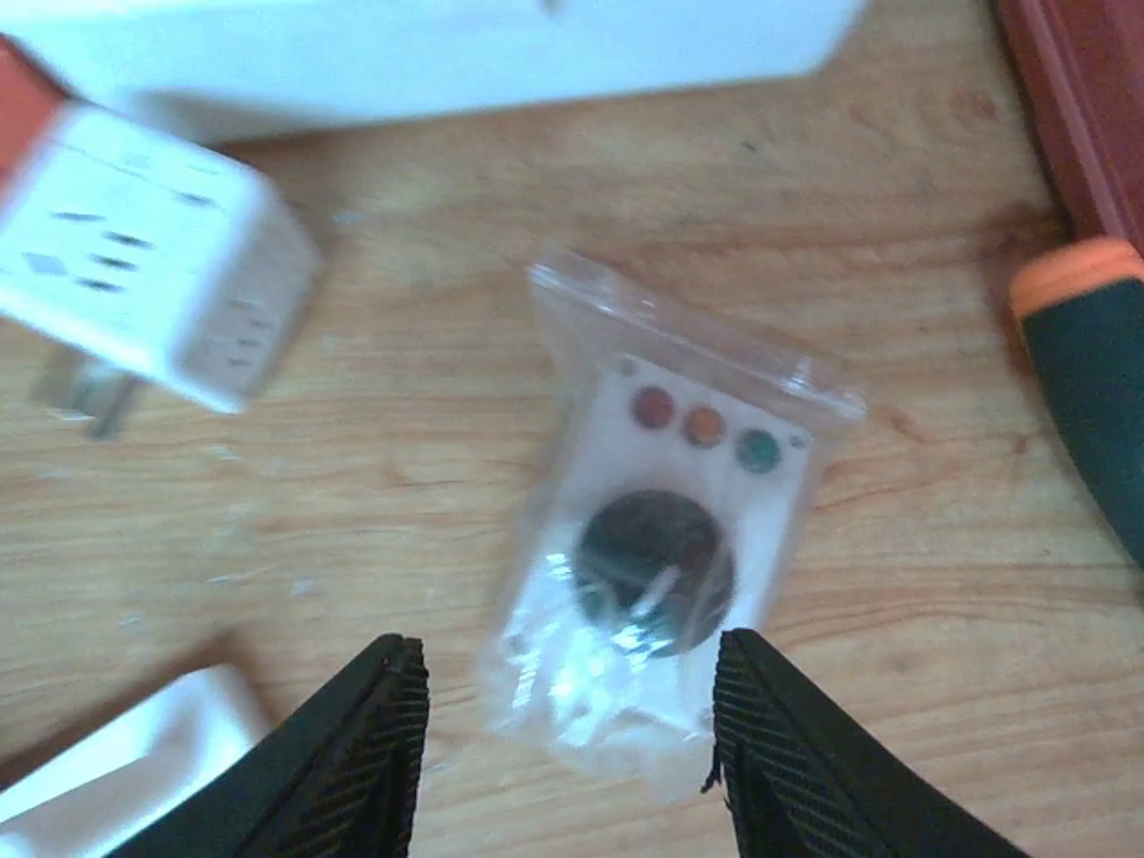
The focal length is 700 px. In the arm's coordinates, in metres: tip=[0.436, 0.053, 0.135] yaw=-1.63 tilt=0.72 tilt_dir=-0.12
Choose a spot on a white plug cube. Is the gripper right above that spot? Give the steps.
White plug cube: at (152, 251)
Going straight down, the gripper lands at: (563, 638)
Offset right in the picture ≈ -0.098 m
Offset up in the picture ≈ 0.089 m
Picture right, in the arm's axes = (cos(yaw), sin(yaw)) = (cos(-1.63), sin(-1.63)) = (-0.059, -0.998)
Picture up, in the arm's axes = (-sin(yaw), cos(yaw)) = (0.998, -0.059)
Move = offset right × picture right + offset up × picture up = -0.098 × (-0.059, -0.998) + 0.089 × (0.998, -0.059) = (0.095, 0.093) m
Goal = tip + move = (0.436, 0.053) + (0.095, 0.093) = (0.531, 0.146) m
Length of the move = √(0.095² + 0.093²) = 0.133 m
Lined up (within 0.02 m)? 0.133 ≥ 0.02, so no
